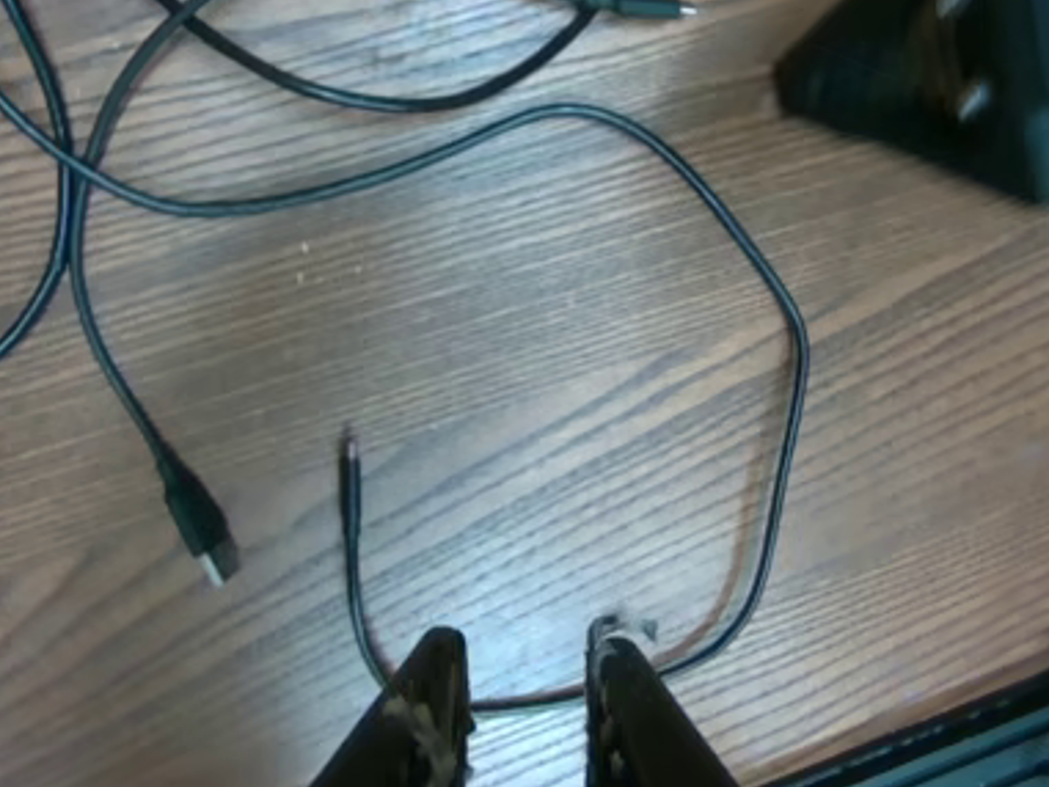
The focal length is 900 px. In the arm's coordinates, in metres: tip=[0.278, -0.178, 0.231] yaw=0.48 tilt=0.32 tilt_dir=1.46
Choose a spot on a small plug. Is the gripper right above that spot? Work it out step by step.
Small plug: pixel (194, 507)
Spot straight below the gripper: (419, 331)
Error right in the image ≈ -0.082 m
Error up in the image ≈ -0.061 m
Image right, in the arm's axes = (cos(yaw), sin(yaw)) = (cos(0.48), sin(0.48)) = (0.887, 0.462)
Image up, in the arm's axes = (-sin(yaw), cos(yaw)) = (-0.462, 0.887)
Move = error right × image right + error up × image up = -0.082 × (0.887, 0.462) + (-0.061) × (-0.462, 0.887) = (-0.045, -0.092) m
Goal = tip + move = (0.278, -0.178) + (-0.045, -0.092) = (0.233, -0.270) m
Distance to move = √((-0.045)² + (-0.092)²) = 0.102 m
Lined up (within 0.02 m)? 0.102 ≥ 0.02, so no
